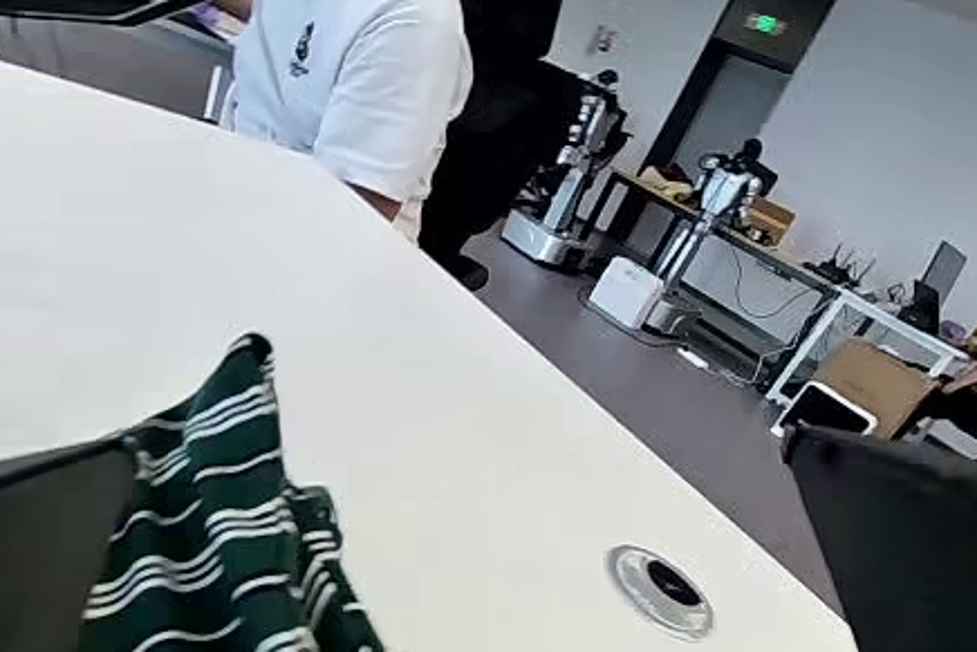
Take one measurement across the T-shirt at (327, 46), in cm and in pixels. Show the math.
Actual span: about 34.3 cm
Edge pixels: (252, 18), (464, 99)
Apparent span = sqrt((464 - 252)^2 + (99 - 18)^2) = 227 px
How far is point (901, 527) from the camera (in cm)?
7.4
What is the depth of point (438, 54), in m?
0.94
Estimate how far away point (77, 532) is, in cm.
7.8
